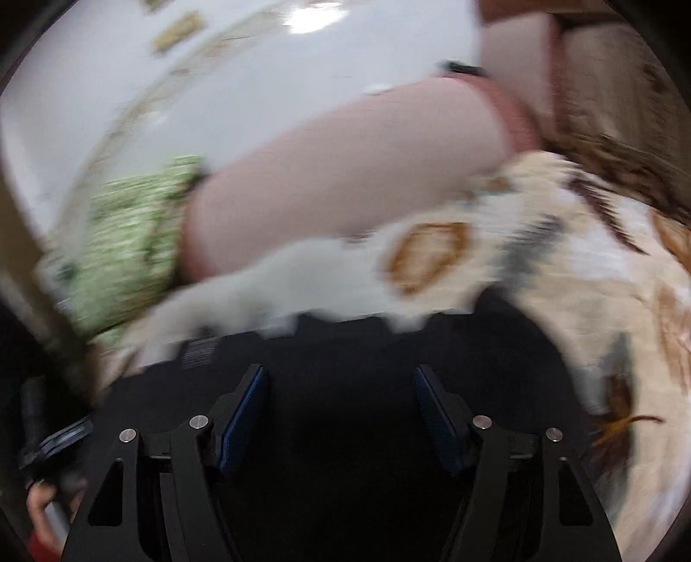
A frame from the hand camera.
1. How far off is the spot at x=137, y=187 from the spot at x=480, y=278?
(a) 190.8 cm
(b) 89.3 cm
b
2. Give me the direct distance from the spot at x=297, y=280 to the spot at x=302, y=148.
(a) 31.3 cm
(b) 55.0 cm
a
3. What is the true 3D distance from the spot at x=218, y=431 to the spot at x=136, y=320?
(a) 69.7 cm
(b) 46.1 cm
(c) 159.3 cm
(d) 105.4 cm
a
4. Less than 20 cm between the lens and the spot at x=302, y=148?
(a) No
(b) Yes
a
5. What's the distance from my viewpoint to the spot at x=480, y=278?
(a) 40.1 cm
(b) 24.7 cm
(c) 15.2 cm
(d) 65.1 cm
b
6. Tell me how far into the scene the spot at x=136, y=320 sits, measured from the camera.
(a) 55.1 cm
(b) 34.9 cm
a
7. Please identify which of the spot at x=137, y=308 and the spot at x=218, y=431 is nearest the camera.
(a) the spot at x=218, y=431
(b) the spot at x=137, y=308
a
8. Which is farther out, the spot at x=297, y=280 or the spot at x=137, y=187?
(a) the spot at x=137, y=187
(b) the spot at x=297, y=280
a
